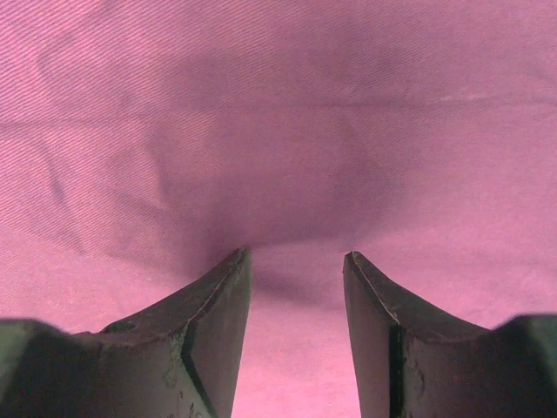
the spot at column 96, row 200-the spot at column 179, row 365 closer to camera = spot at column 179, row 365
true distance the spot at column 72, row 186 to the spot at column 154, row 138 (meters) = 0.031
distance camera to the spot at column 154, row 138 (meters) = 0.114
the spot at column 185, row 139 distance from lens (meters) = 0.116
the spot at column 72, row 186 depth (from camera) (meters) = 0.120
